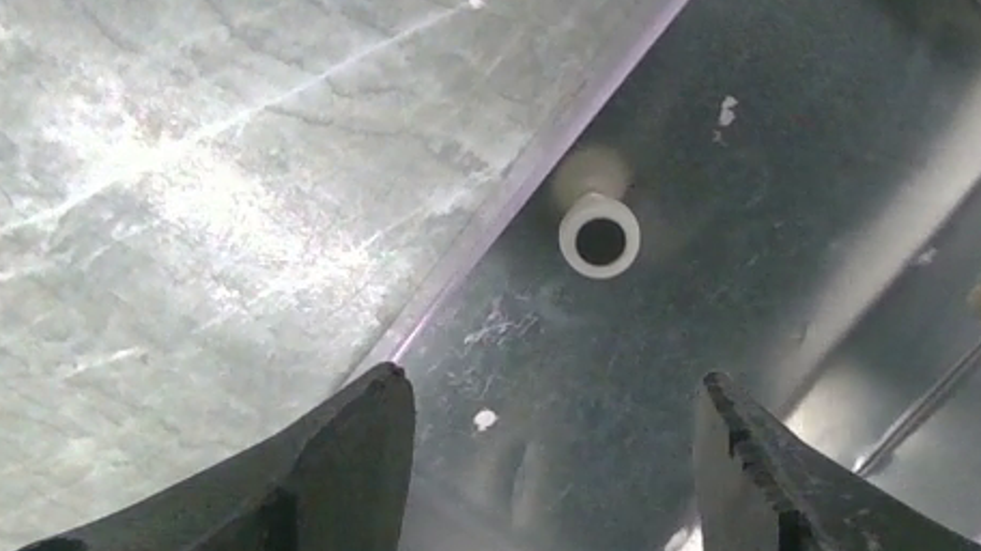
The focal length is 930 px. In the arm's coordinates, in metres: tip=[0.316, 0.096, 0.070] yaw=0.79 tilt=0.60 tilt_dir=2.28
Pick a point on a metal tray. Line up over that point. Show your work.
Metal tray: at (874, 97)
Spot straight below the gripper: (547, 271)
Gap right in the picture ~ 0.070 m
Gap up in the picture ~ 0.040 m
Picture right, in the arm's axes = (cos(yaw), sin(yaw)) = (cos(0.79), sin(0.79)) = (0.704, 0.710)
Picture up, in the arm's axes = (-sin(yaw), cos(yaw)) = (-0.710, 0.704)
Move = gap right * picture right + gap up * picture up = 0.070 * (0.704, 0.710) + 0.040 * (-0.710, 0.704) = (0.021, 0.078) m
New position = tip + move = (0.316, 0.096) + (0.021, 0.078) = (0.337, 0.174) m
Distance to move = sqrt(0.021**2 + 0.078**2) = 0.081 m
Already lined up (within 0.02 m)? 0.081 >= 0.02, so no
